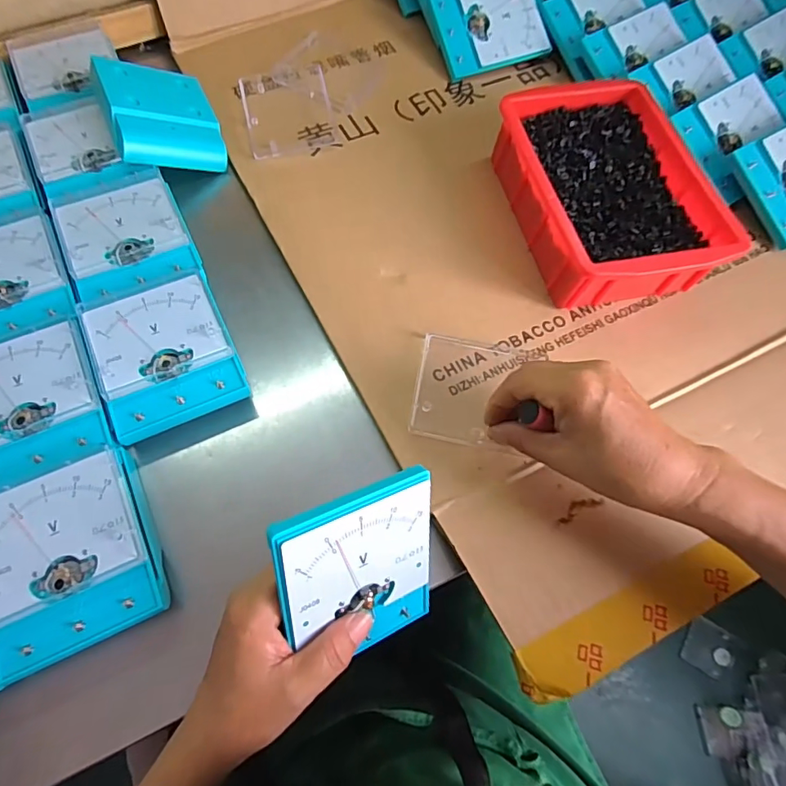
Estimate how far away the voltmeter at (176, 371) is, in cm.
38.1
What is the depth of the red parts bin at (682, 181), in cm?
42.2
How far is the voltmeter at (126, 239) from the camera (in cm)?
42.7
